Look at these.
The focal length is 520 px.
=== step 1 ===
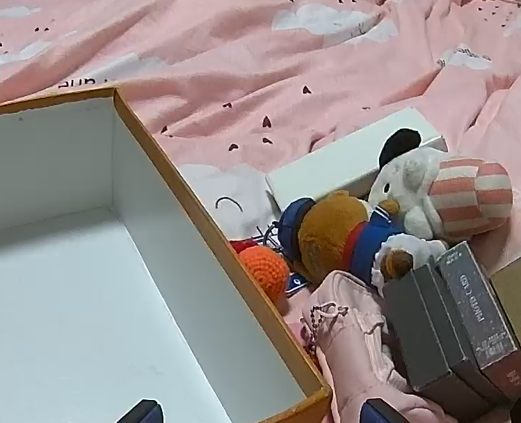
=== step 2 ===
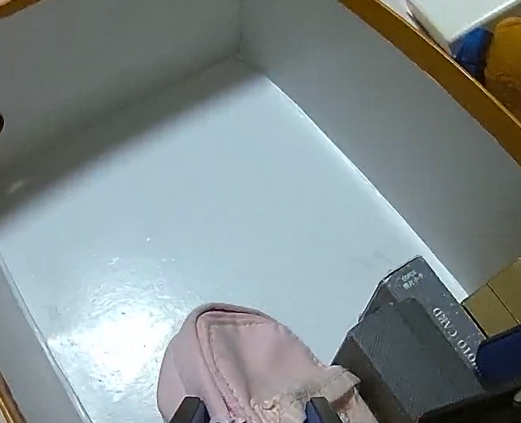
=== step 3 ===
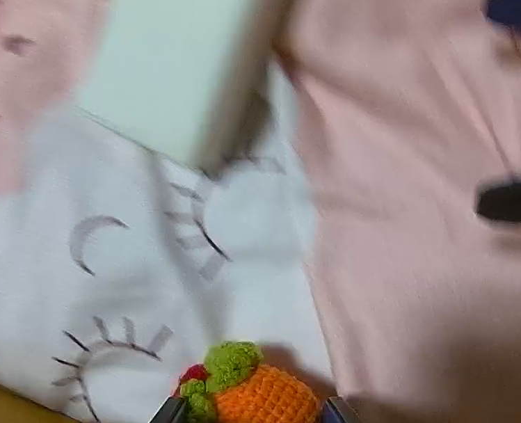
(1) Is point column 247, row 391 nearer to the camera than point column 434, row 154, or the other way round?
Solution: Point column 247, row 391
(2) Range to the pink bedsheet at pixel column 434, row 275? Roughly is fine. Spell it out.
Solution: Seventeen centimetres
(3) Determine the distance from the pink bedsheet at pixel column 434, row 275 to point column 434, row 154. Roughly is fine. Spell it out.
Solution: Four centimetres
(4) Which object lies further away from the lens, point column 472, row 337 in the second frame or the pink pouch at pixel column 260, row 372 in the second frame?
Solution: Point column 472, row 337 in the second frame
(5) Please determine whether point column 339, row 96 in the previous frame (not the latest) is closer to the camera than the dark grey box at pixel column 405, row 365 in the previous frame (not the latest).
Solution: No
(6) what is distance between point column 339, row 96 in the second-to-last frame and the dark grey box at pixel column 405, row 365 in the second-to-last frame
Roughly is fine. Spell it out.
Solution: Seventeen centimetres
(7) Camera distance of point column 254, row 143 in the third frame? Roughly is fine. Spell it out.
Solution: Twenty centimetres
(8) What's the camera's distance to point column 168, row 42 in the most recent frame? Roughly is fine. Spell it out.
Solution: Eighteen centimetres
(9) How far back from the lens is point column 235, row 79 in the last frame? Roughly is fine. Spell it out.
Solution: Eighteen centimetres
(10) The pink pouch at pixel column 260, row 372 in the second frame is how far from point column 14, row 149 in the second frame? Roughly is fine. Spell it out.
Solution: Twenty-two centimetres
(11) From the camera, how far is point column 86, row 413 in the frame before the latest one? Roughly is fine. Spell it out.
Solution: Twenty-three centimetres
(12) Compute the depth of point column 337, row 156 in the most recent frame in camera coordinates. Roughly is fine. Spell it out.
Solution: Nineteen centimetres
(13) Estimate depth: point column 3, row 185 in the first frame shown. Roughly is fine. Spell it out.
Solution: Thirty-eight centimetres
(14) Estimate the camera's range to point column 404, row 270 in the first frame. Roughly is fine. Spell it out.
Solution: Thirty centimetres
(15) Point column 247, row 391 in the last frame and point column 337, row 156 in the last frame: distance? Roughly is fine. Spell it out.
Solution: Nine centimetres
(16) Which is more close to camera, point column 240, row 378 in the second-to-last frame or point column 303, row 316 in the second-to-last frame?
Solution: Point column 240, row 378 in the second-to-last frame
